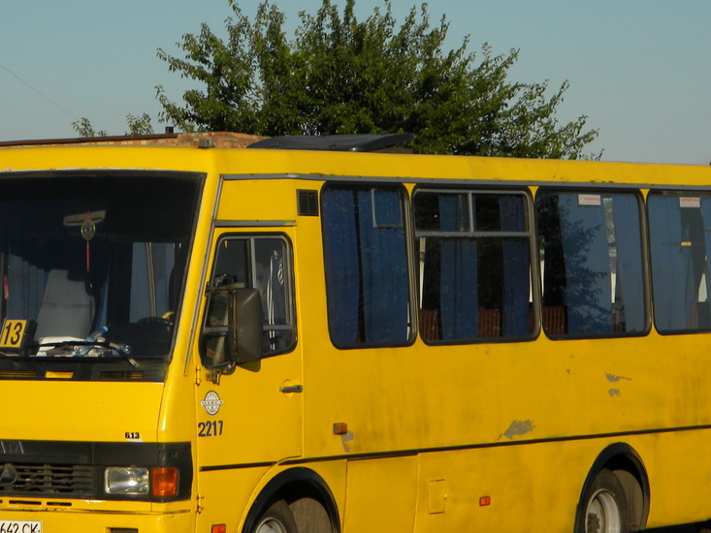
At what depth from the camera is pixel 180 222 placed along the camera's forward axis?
31.3 feet

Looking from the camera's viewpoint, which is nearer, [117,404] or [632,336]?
[117,404]

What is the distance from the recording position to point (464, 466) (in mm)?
11305

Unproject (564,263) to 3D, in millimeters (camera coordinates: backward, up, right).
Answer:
(-12453, 24, 1493)

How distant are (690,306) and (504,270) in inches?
89.6

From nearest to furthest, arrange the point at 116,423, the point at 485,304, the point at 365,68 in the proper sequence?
the point at 116,423, the point at 485,304, the point at 365,68

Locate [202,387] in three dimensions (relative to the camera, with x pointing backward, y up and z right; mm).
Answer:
(-9340, -655, -831)

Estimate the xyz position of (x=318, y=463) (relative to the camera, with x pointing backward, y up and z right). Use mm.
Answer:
(-10168, -1164, -217)

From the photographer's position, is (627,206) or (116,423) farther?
(627,206)

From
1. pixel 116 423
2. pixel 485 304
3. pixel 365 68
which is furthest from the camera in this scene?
pixel 365 68

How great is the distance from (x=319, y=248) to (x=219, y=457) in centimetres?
156

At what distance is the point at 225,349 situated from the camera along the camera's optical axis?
9.46 m

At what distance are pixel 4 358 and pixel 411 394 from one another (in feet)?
8.87

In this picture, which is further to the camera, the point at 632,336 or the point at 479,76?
the point at 479,76

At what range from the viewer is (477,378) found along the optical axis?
11451 millimetres

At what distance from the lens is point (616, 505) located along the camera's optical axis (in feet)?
41.8

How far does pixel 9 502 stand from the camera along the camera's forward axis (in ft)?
30.5

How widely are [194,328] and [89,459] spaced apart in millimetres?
905

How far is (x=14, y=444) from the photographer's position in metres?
9.29

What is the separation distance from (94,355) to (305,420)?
140cm

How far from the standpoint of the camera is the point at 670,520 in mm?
13299

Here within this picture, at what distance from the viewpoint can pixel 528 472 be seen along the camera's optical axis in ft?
38.9

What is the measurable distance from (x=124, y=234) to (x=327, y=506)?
207 centimetres
